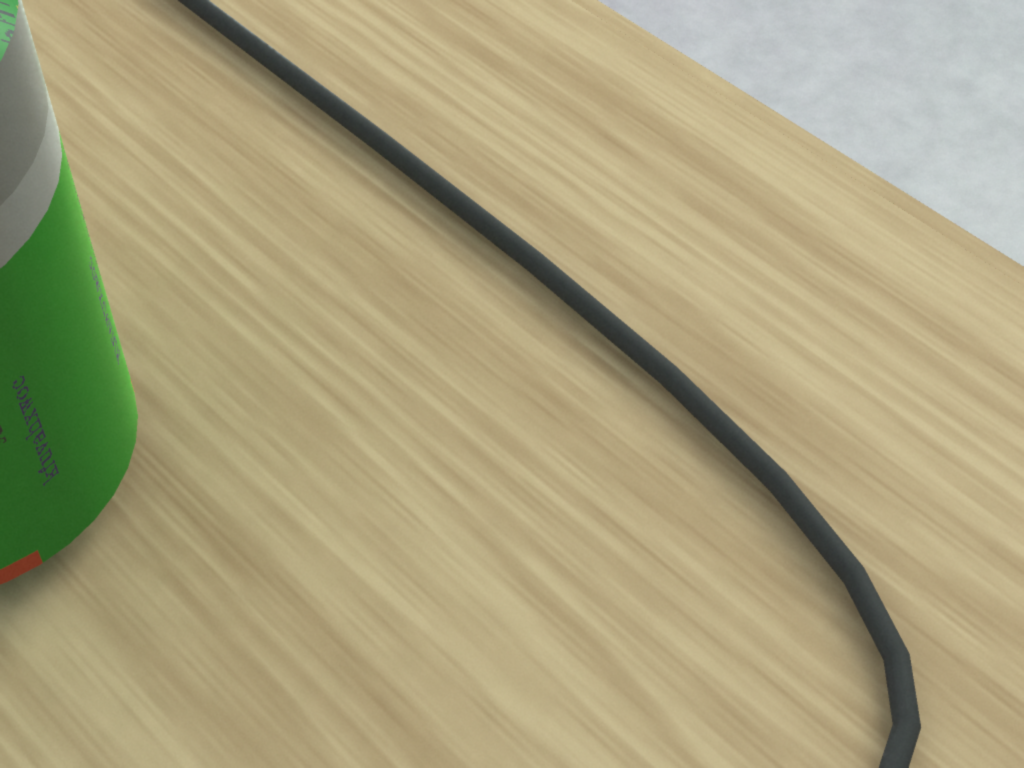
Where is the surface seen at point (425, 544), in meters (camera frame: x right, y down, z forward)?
(-0.014, 0.025, 0.260)

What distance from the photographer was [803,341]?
0.939 ft

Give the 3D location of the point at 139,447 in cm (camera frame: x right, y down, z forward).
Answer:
(-6.1, 1.0, 27.3)

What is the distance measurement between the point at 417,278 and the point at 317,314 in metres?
0.02

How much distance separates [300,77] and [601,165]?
0.205 ft

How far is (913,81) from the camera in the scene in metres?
2.71

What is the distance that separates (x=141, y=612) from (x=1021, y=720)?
0.13 meters

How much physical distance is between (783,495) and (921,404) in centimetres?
3.3

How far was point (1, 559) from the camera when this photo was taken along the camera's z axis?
24.5cm

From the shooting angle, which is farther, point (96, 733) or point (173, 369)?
point (173, 369)

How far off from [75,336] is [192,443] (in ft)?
0.14

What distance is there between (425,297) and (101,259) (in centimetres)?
6.0

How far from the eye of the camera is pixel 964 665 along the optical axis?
245mm

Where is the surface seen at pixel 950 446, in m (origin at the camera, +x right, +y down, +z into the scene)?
(0.072, 0.010, 0.271)

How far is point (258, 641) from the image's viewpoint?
249mm

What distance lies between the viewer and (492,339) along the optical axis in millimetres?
287

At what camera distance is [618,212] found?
30.7cm

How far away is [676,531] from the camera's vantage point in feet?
0.86

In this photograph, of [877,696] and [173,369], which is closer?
[877,696]

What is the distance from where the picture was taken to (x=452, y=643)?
248mm
